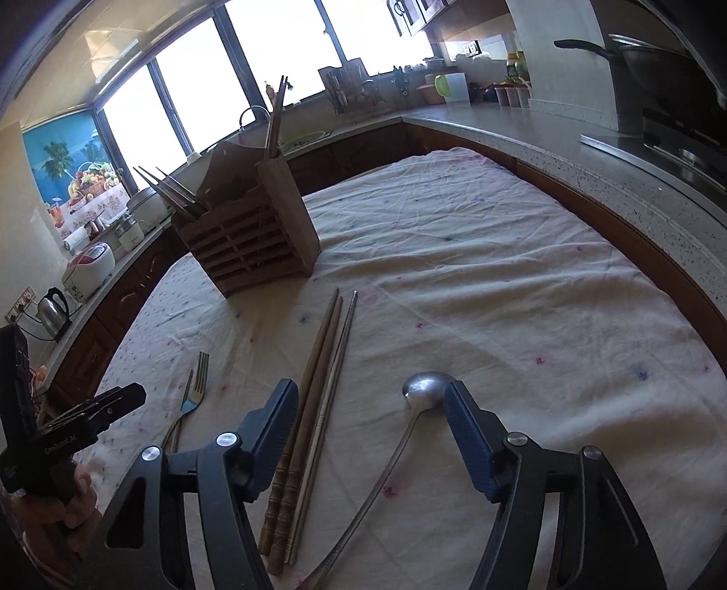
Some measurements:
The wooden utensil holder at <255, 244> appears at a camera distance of 28.7 centimetres.
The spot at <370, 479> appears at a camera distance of 13.4 centimetres.
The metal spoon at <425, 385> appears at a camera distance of 16.0 centimetres.
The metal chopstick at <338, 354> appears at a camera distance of 20.6 centimetres.
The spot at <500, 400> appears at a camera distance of 14.3 centimetres.
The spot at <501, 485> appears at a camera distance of 5.9 centimetres.
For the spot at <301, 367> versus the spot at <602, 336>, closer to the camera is the spot at <602, 336>.
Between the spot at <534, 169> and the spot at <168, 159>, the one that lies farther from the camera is the spot at <168, 159>.
